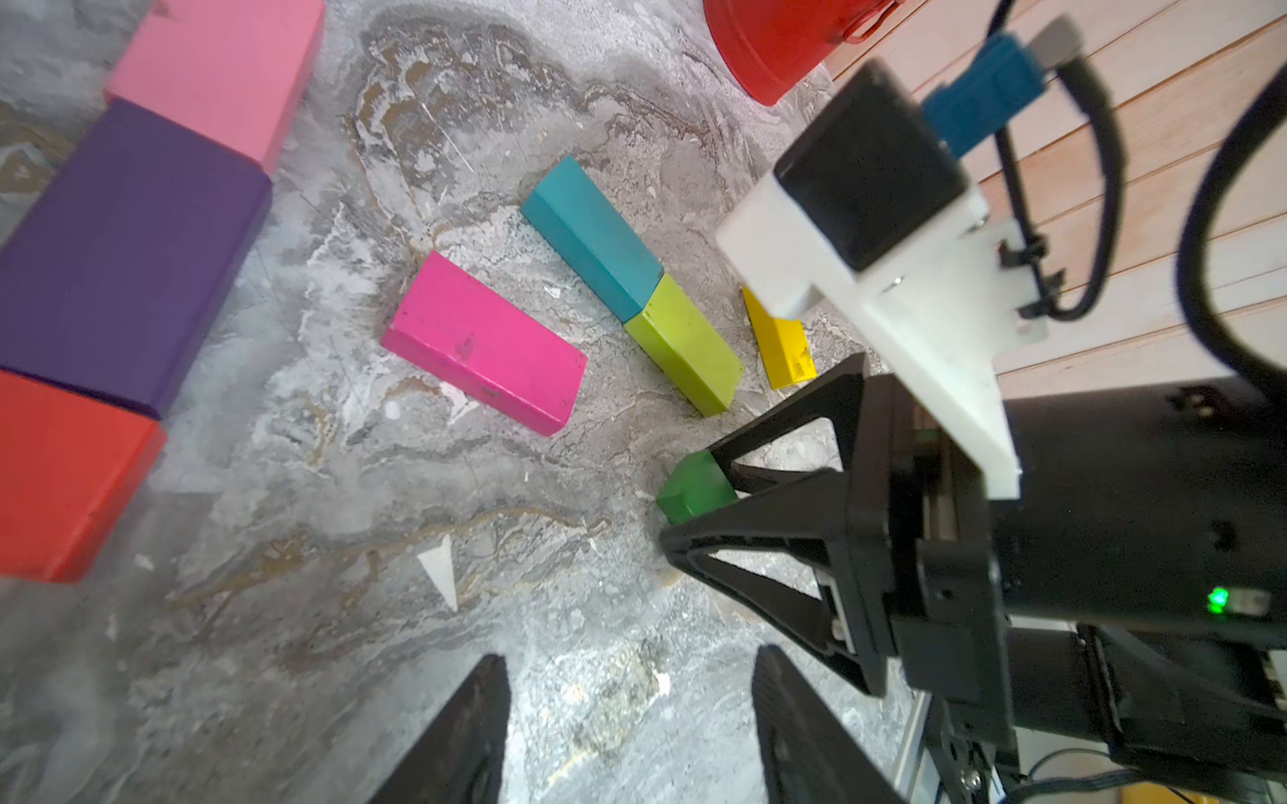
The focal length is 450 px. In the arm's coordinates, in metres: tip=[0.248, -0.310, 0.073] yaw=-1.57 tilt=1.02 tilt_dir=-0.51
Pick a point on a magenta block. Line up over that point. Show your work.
Magenta block: pixel (458, 330)
Where the gripper would land: (514, 645)
Offset right in the picture ~ -0.034 m
Offset up in the picture ~ 0.082 m
Picture right, in the arm's axes = (cos(yaw), sin(yaw)) = (cos(-1.57), sin(-1.57)) = (0.001, -1.000)
Picture up, in the arm's axes = (-sin(yaw), cos(yaw)) = (1.000, 0.001)
Move = offset right * picture right + offset up * picture up = -0.034 * (0.001, -1.000) + 0.082 * (1.000, 0.001) = (0.082, 0.034) m
New position = tip + move = (0.248, -0.310) + (0.082, 0.034) = (0.330, -0.276) m
Length of the move = sqrt(0.082**2 + 0.034**2) = 0.089 m
Already lined up (within 0.02 m)? 0.089 >= 0.02, so no
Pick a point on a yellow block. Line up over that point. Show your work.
Yellow block: pixel (779, 336)
Where the gripper would land: (514, 645)
Offset right in the picture ~ 0.136 m
Offset up in the picture ~ 0.138 m
Picture right, in the arm's axes = (cos(yaw), sin(yaw)) = (cos(-1.57), sin(-1.57)) = (0.001, -1.000)
Picture up, in the arm's axes = (-sin(yaw), cos(yaw)) = (1.000, 0.001)
Move = offset right * picture right + offset up * picture up = 0.136 * (0.001, -1.000) + 0.138 * (1.000, 0.001) = (0.138, -0.136) m
New position = tip + move = (0.248, -0.310) + (0.138, -0.136) = (0.386, -0.446) m
Length of the move = sqrt(0.138**2 + (-0.136)**2) = 0.194 m
Already lined up (within 0.02 m)? 0.194 >= 0.02, so no
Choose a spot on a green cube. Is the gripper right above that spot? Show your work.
Green cube: pixel (694, 492)
Where the gripper would land: (514, 645)
Offset right in the picture ~ 0.062 m
Offset up in the picture ~ 0.048 m
Picture right, in the arm's axes = (cos(yaw), sin(yaw)) = (cos(-1.57), sin(-1.57)) = (0.001, -1.000)
Picture up, in the arm's axes = (-sin(yaw), cos(yaw)) = (1.000, 0.001)
Move = offset right * picture right + offset up * picture up = 0.062 * (0.001, -1.000) + 0.048 * (1.000, 0.001) = (0.048, -0.062) m
New position = tip + move = (0.248, -0.310) + (0.048, -0.062) = (0.296, -0.372) m
Length of the move = sqrt(0.048**2 + (-0.062)**2) = 0.078 m
Lined up (within 0.02 m)? 0.078 >= 0.02, so no
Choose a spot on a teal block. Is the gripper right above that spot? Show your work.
Teal block: pixel (570, 210)
Where the gripper would land: (514, 645)
Offset right in the picture ~ -0.001 m
Offset up in the picture ~ 0.142 m
Picture right, in the arm's axes = (cos(yaw), sin(yaw)) = (cos(-1.57), sin(-1.57)) = (0.001, -1.000)
Picture up, in the arm's axes = (-sin(yaw), cos(yaw)) = (1.000, 0.001)
Move = offset right * picture right + offset up * picture up = -0.001 * (0.001, -1.000) + 0.142 * (1.000, 0.001) = (0.142, 0.001) m
New position = tip + move = (0.248, -0.310) + (0.142, 0.001) = (0.390, -0.309) m
Length of the move = sqrt(0.142**2 + 0.001**2) = 0.142 m
Lined up (within 0.02 m)? 0.142 >= 0.02, so no
